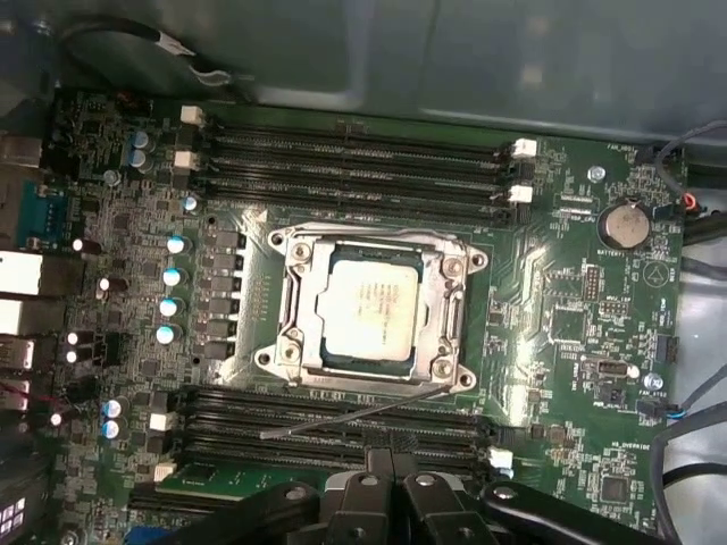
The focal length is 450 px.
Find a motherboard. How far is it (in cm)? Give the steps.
Location: (297, 266)
Endpoints: (65, 316), (676, 346)
Span in the image = √((676 - 65)² + (346 - 316)²) = 612 px
Real span ≈ 28.9 cm
Distance = focal length · real span / span in the image = 450 · 28.9 / 612 = 21.2 cm
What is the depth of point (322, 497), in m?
0.109
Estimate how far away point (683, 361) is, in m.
0.225
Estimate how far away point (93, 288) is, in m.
0.213
